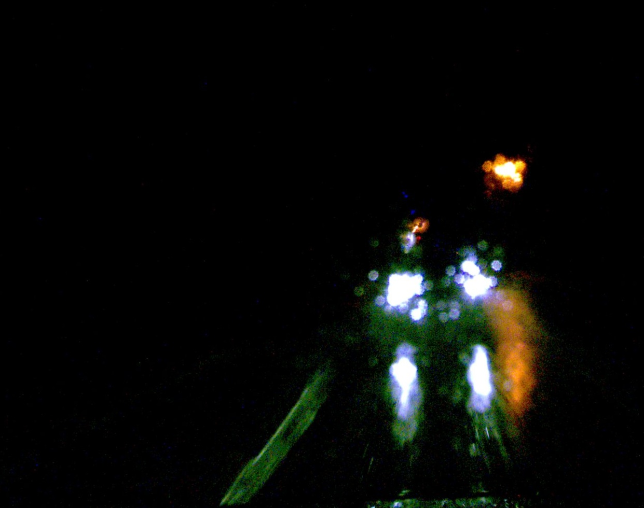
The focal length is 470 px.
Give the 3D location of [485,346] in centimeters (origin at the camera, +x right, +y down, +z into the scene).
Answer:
(269, 157, 762)

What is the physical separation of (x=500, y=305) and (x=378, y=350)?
19.9 ft

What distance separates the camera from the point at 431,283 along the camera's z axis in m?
9.20

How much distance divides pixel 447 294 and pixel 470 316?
0.63 m

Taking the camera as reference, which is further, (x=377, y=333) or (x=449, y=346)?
(x=377, y=333)

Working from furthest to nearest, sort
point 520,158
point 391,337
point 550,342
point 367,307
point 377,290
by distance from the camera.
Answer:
1. point 520,158
2. point 377,290
3. point 367,307
4. point 391,337
5. point 550,342

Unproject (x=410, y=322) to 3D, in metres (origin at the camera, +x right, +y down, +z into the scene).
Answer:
(1.64, 1.31, 8.93)

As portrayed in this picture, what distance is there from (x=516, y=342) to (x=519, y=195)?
21966 mm

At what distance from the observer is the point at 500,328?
8.96 meters

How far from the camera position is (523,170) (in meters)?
30.7

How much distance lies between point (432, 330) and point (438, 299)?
0.64 m

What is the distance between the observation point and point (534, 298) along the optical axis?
13.8 m

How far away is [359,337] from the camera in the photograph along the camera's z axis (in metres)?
9.50

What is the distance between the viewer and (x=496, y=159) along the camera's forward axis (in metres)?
32.0

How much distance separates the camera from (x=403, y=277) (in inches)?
394

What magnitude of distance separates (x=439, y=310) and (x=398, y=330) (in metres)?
0.88

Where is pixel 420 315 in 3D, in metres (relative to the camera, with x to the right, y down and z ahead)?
(1.80, 1.17, 8.81)

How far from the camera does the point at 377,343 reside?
886 centimetres

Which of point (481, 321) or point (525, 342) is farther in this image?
point (481, 321)

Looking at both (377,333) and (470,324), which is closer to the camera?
(470,324)

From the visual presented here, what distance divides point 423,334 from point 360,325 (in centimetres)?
238

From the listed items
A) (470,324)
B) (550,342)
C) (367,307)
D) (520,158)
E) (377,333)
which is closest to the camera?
(550,342)

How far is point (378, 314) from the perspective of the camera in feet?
41.9
